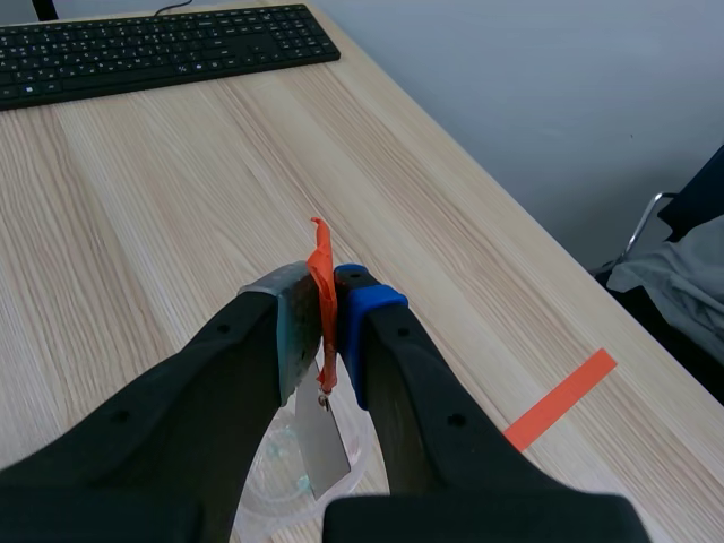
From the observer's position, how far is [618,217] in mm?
931

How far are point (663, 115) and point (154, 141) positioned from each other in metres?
0.787

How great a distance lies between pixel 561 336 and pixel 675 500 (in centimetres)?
15.5

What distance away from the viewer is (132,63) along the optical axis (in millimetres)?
491

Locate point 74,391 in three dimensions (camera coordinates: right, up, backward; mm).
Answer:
(-205, -85, -304)

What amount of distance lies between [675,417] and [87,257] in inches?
21.05

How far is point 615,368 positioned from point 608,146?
54.3 centimetres

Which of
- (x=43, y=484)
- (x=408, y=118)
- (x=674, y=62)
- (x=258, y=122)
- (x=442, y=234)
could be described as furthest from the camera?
(x=674, y=62)

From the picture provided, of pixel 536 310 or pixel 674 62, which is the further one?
pixel 674 62

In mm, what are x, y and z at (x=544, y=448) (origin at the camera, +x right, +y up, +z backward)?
(142, -145, -355)

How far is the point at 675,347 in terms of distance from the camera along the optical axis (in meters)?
0.648

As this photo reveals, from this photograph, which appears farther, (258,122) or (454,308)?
(258,122)

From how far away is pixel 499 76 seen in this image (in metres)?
0.733

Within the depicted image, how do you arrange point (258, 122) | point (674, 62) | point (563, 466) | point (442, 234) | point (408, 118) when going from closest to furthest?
1. point (563, 466)
2. point (442, 234)
3. point (258, 122)
4. point (408, 118)
5. point (674, 62)

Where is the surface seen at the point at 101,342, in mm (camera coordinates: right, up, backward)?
(-199, -54, -326)

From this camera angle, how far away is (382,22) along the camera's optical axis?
688 mm

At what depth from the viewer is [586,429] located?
374 millimetres

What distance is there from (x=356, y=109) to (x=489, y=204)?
202mm

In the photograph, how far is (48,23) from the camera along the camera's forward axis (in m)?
0.496

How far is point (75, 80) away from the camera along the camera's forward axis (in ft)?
1.504

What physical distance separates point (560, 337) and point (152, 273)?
373mm

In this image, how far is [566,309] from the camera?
442 millimetres

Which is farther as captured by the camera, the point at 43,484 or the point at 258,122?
the point at 258,122
